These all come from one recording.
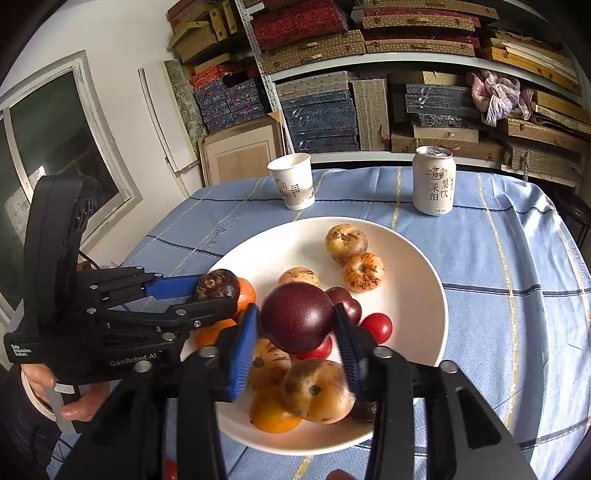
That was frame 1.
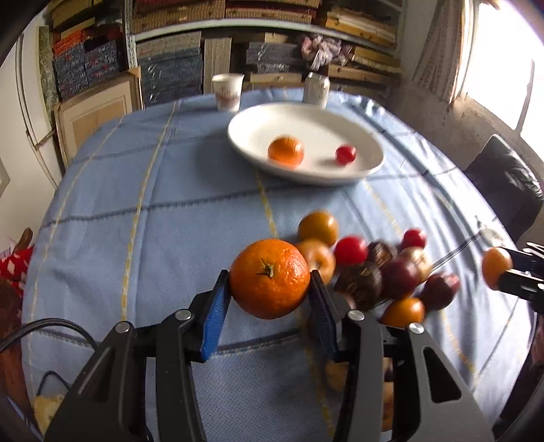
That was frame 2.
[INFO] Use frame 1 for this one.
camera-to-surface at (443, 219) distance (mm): 275
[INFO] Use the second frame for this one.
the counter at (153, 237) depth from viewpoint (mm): 201
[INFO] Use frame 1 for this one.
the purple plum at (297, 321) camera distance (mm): 103
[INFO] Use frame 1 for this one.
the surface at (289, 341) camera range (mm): 104
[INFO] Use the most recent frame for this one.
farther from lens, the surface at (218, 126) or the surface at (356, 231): surface at (218, 126)
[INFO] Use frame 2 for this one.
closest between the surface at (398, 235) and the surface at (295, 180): surface at (398, 235)
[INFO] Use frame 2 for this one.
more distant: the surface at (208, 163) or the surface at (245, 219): surface at (208, 163)
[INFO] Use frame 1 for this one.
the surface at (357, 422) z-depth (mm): 115
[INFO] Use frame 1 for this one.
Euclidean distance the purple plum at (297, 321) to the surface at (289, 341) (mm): 11
